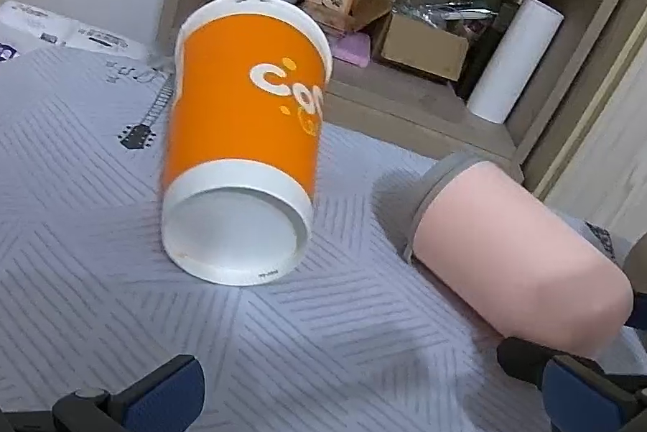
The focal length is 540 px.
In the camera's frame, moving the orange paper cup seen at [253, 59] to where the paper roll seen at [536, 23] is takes 26.3cm right, 19.1cm up and 39.5cm forward.
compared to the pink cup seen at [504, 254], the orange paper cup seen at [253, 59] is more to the left in this shot.
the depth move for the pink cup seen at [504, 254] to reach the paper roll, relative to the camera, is farther
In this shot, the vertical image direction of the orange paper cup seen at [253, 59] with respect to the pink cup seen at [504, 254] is up.
